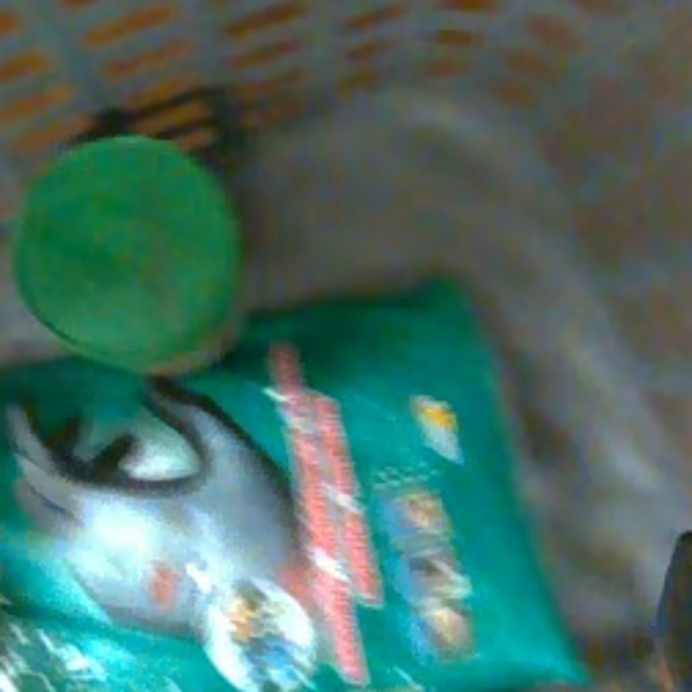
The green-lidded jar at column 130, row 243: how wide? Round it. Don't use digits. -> Six centimetres
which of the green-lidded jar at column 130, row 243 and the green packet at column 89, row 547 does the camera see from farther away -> The green packet
